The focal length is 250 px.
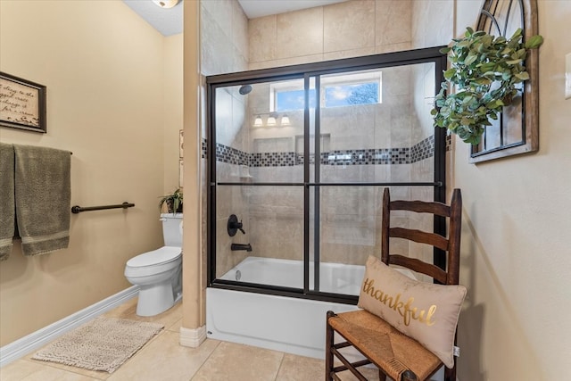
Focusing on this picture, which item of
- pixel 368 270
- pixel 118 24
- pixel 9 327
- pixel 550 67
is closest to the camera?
pixel 550 67

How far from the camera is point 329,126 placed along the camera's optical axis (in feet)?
7.45

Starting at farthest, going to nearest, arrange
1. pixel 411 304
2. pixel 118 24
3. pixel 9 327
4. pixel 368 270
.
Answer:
pixel 118 24 → pixel 9 327 → pixel 368 270 → pixel 411 304

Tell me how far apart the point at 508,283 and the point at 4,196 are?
264cm

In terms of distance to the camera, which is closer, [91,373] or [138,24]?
[91,373]

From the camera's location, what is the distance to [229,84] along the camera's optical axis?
6.15 ft

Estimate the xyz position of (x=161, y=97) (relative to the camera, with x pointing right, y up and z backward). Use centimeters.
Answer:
(-140, 105, -282)

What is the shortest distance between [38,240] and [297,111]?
7.02 feet

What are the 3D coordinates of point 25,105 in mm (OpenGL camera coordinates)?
(-1741, 568, -1667)

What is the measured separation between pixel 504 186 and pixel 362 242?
1.43 m

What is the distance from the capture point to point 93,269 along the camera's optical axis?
7.00 feet

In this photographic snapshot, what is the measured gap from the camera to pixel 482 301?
1118mm

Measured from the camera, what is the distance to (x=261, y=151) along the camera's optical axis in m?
2.50

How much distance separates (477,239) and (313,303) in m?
1.00

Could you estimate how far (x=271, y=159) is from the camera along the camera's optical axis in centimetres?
248

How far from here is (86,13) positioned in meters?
2.04

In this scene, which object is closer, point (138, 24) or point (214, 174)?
point (214, 174)

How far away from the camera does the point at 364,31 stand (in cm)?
234

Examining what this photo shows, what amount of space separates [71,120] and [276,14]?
83.0 inches

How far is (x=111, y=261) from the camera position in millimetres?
2291

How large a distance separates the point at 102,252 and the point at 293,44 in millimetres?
2682

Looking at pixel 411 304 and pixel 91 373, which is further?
pixel 91 373

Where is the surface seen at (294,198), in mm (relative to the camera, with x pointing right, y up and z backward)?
(87, -74, -2307)
